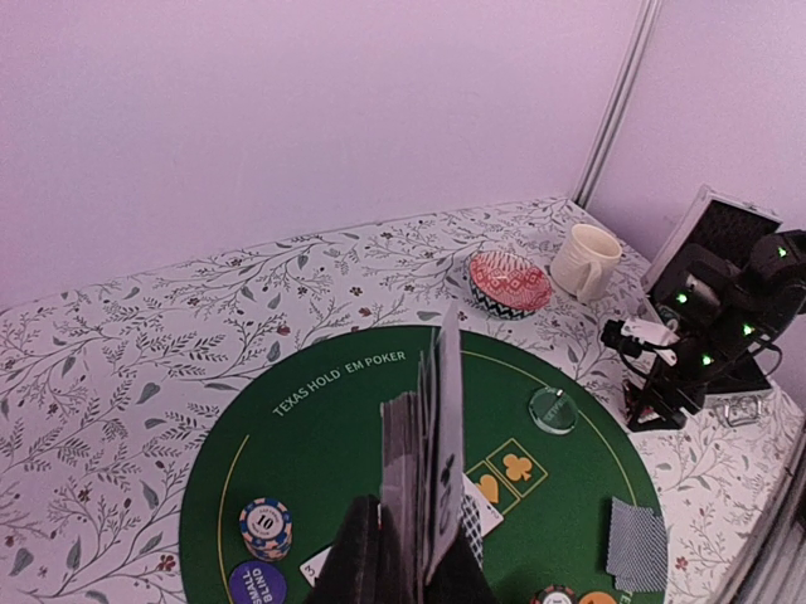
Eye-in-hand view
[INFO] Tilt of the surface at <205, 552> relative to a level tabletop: 0°
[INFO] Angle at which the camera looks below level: 42°
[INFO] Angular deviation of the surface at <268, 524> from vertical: 89°
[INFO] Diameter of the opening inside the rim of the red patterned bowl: 110 millimetres
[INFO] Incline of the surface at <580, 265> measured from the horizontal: 87°
